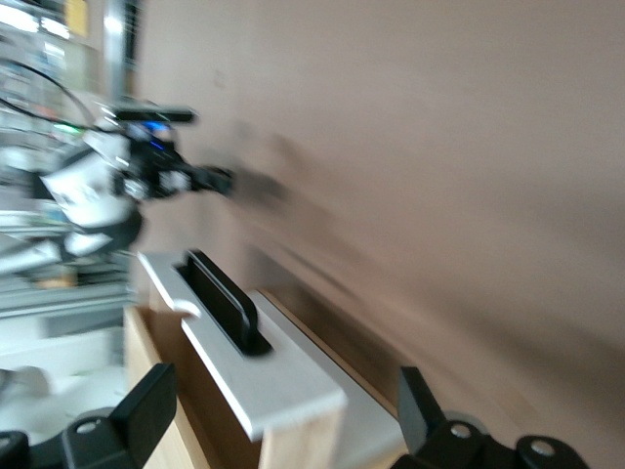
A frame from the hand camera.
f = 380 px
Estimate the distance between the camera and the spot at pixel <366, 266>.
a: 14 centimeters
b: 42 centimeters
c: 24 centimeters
b: 42 centimeters
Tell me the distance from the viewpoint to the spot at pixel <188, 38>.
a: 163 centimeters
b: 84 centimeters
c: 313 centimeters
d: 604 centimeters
b: 84 centimeters
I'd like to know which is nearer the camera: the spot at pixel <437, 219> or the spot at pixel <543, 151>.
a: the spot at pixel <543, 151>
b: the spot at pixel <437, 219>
a: the spot at pixel <543, 151>
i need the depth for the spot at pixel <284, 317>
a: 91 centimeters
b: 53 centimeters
b: 53 centimeters
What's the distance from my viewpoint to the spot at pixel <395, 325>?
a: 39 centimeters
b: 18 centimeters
a: 39 centimeters
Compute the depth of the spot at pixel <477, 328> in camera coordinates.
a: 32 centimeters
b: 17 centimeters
a: 32 centimeters
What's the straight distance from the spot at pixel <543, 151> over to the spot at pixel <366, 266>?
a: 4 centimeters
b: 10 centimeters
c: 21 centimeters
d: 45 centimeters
c: 21 centimeters
